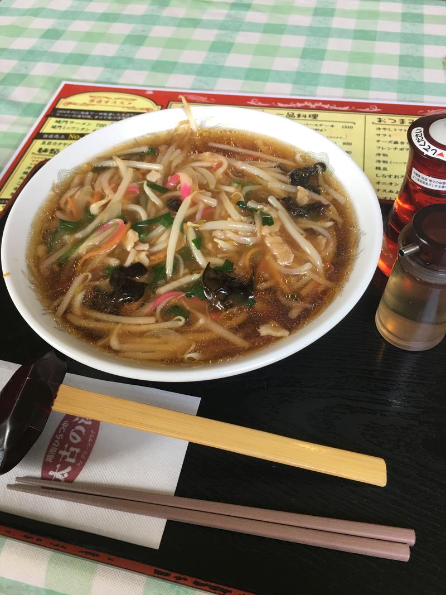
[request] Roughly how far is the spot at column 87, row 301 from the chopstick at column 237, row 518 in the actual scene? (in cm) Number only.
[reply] 17.0
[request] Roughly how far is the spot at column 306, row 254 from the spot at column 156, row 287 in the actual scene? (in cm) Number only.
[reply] 10.5
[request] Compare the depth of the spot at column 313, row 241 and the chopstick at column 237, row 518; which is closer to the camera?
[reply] chopstick at column 237, row 518
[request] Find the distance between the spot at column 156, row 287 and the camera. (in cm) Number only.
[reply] 42.4
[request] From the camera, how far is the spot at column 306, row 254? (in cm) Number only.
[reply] 43.1
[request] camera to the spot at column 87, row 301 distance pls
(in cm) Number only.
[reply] 41.7
